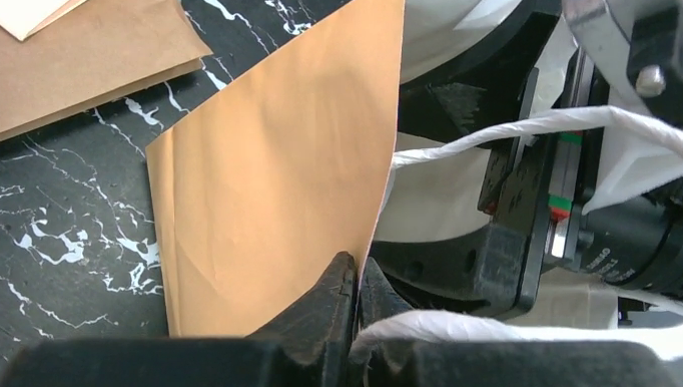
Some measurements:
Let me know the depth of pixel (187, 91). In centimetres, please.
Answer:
38.5 cm.
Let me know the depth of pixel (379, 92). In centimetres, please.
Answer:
13.5 cm.
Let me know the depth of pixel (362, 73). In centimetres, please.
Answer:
14.2 cm.
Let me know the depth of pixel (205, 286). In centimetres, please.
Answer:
24.6 cm.
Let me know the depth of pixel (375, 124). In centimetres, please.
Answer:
13.6 cm.
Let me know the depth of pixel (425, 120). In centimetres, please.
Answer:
22.5 cm.
